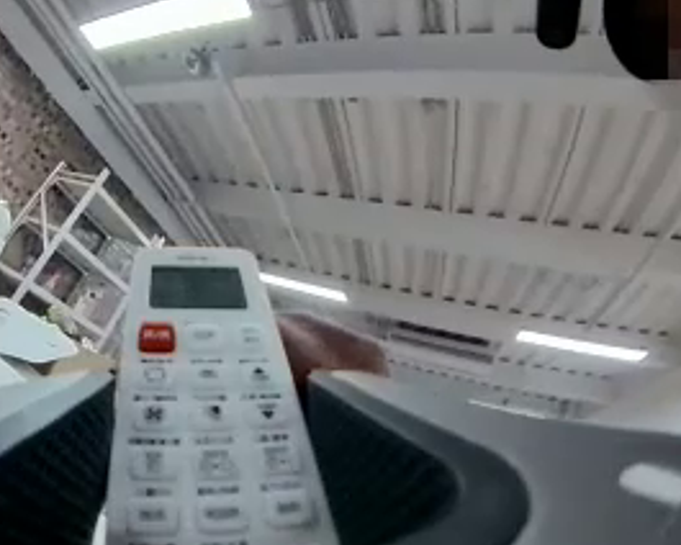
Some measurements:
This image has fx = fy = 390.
Query: Point (528,281) — depth? Use meters.
Result: 3.99 meters.
Query: Looking at this photo, what's the depth of point (191,150)? Use meters.
Result: 3.54 meters.
Query: I wonder if point (88,273) is further away from the camera than point (260,484). Reply YES or NO.
Result: YES.
Query: Give the depth of point (42,302) relative to the camera. Use meters.
Result: 2.64 meters.
Query: Next, the distance between point (42,302) and point (191,150). Use meters.
Result: 2.05 meters.
